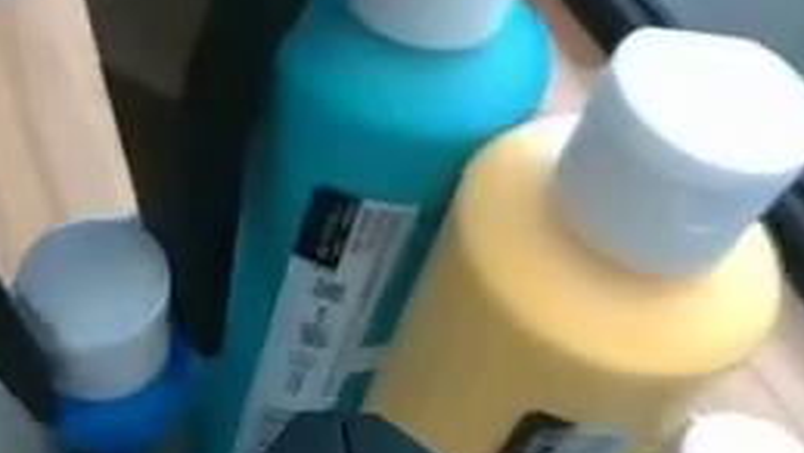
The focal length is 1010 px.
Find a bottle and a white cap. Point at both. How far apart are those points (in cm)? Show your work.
Bottle: at (597, 293), depth ≈ 13.8 cm
White cap: at (693, 144), depth ≈ 12.1 cm
Gap in the image plane ≈ 1.8 cm
Depth gap = 13.8 - 12.1 = 1.7 cm
Total distance = √(gap in the image plane² + depth gap²) = √(1.8² + 1.7²) = 2.5 cm
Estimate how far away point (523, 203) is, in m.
0.145
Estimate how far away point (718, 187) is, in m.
0.124
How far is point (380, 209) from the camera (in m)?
0.168
